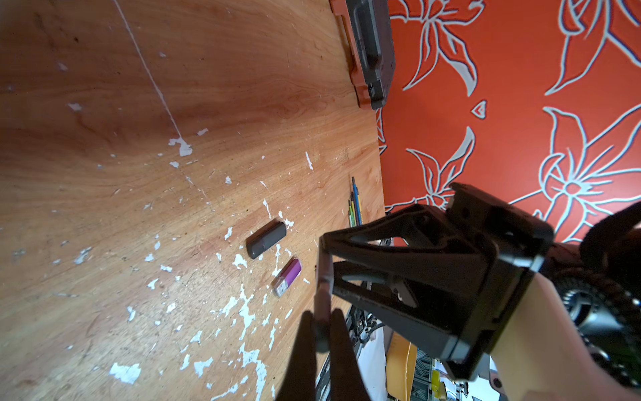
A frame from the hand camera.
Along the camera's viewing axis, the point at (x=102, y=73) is 12.9 centimetres out.
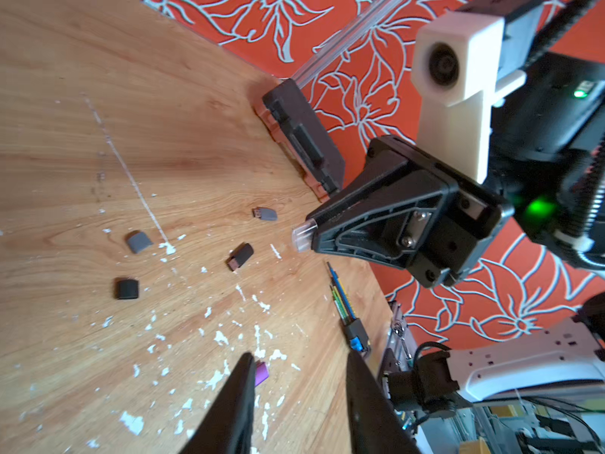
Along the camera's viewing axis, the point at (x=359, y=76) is 75.4 centimetres out.
